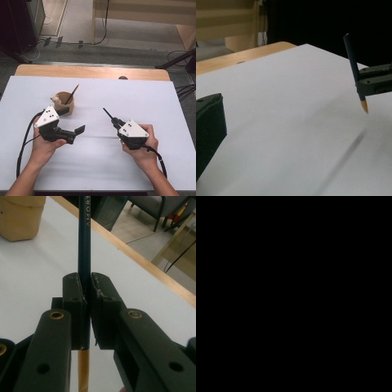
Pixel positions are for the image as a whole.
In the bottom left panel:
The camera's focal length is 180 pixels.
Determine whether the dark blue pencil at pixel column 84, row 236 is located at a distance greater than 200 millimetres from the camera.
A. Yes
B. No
B
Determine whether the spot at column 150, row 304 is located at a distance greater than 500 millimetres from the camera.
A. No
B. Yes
A
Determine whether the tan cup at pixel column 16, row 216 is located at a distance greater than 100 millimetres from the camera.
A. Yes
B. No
A
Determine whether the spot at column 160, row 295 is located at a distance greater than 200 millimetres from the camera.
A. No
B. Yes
B
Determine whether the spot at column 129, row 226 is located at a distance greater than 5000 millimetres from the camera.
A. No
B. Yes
A
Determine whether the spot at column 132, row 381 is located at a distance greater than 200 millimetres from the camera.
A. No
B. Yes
A
